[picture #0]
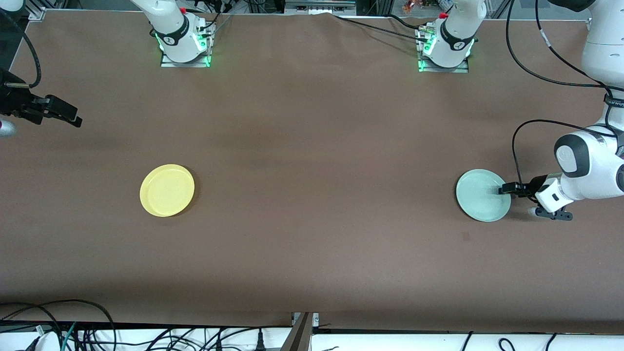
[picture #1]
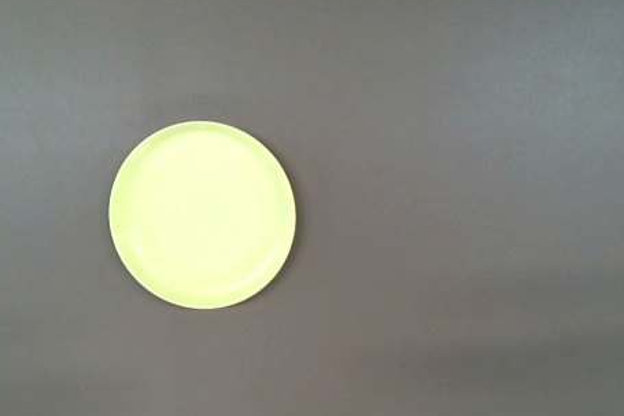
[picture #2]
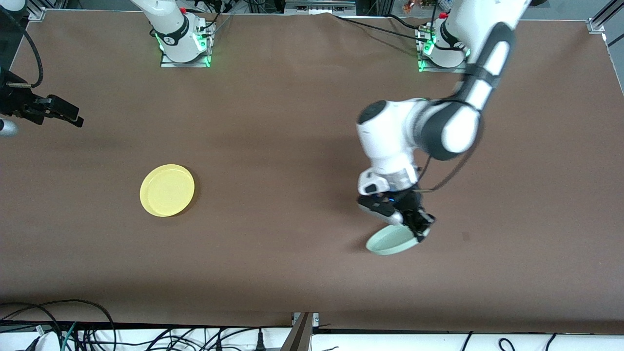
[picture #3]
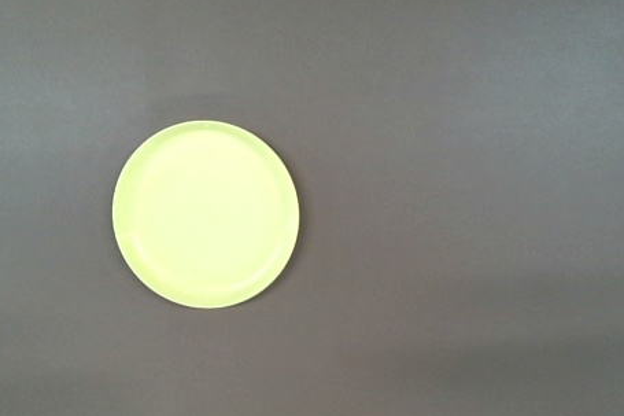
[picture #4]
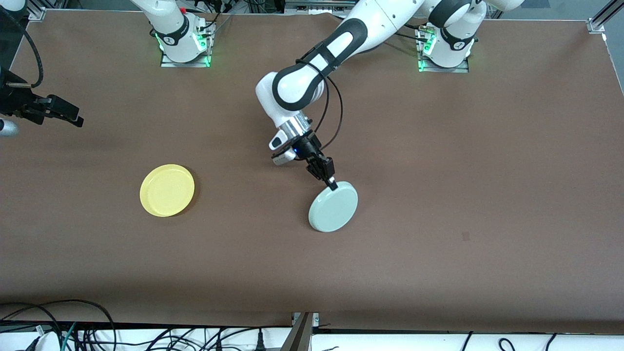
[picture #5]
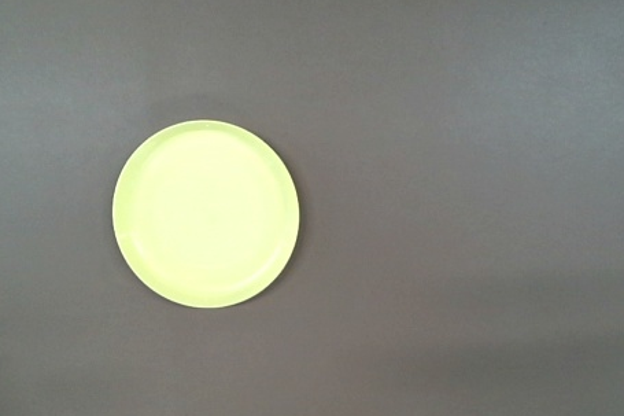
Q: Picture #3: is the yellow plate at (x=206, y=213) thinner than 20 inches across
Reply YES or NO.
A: YES
